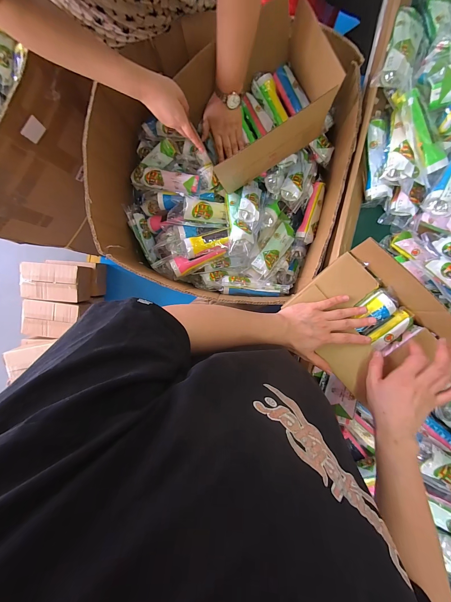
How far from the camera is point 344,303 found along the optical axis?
462 mm

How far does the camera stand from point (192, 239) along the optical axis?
0.660m

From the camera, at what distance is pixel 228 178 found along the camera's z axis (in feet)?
1.894

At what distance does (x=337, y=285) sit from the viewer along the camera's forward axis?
468 mm

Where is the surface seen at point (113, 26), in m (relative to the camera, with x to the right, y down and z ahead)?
(-0.218, -0.533, 0.481)

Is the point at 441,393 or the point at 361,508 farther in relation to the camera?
the point at 441,393

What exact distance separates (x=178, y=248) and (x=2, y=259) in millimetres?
1302

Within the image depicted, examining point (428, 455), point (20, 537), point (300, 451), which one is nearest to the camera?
point (20, 537)

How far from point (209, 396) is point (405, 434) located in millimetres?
347

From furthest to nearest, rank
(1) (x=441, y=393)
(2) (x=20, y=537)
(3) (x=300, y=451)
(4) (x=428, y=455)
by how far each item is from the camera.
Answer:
(4) (x=428, y=455)
(1) (x=441, y=393)
(3) (x=300, y=451)
(2) (x=20, y=537)

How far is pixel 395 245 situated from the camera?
0.577m

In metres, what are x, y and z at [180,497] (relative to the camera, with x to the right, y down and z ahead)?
(-0.024, 0.103, 0.130)

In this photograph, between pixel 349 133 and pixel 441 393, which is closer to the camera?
pixel 441 393

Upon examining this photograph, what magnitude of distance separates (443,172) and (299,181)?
0.292 meters

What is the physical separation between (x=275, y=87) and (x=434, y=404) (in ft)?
2.394

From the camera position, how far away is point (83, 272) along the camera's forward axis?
117.9cm

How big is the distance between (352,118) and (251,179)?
262mm

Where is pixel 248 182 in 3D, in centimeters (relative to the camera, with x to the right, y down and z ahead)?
(6.2, -32.0, 67.1)

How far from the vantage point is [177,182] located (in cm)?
67.5

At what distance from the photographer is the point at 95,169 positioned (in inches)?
23.90

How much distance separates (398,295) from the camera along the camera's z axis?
0.446 m

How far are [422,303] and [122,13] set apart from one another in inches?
28.65

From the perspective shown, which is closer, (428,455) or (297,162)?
(428,455)
